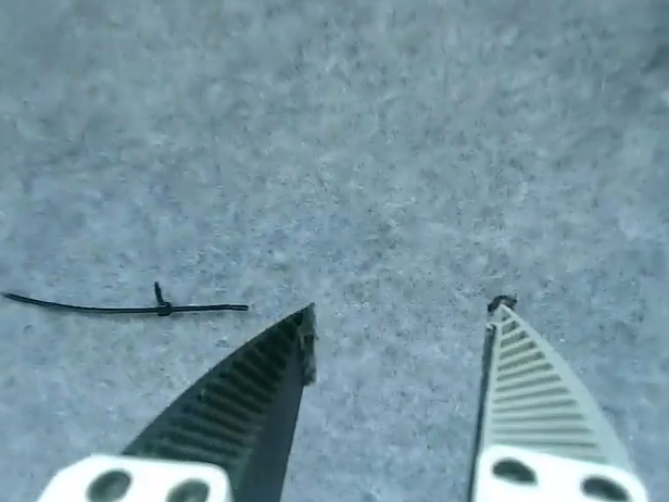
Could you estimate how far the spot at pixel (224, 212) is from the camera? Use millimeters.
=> around 187 millimeters
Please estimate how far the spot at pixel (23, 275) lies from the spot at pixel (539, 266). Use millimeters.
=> around 204 millimeters
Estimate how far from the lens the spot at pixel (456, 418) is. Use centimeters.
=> around 17.9 centimeters
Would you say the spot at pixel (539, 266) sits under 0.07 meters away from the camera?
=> no
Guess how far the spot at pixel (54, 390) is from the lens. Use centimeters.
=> around 21.0 centimeters
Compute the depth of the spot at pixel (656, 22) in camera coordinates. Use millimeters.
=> around 154 millimeters
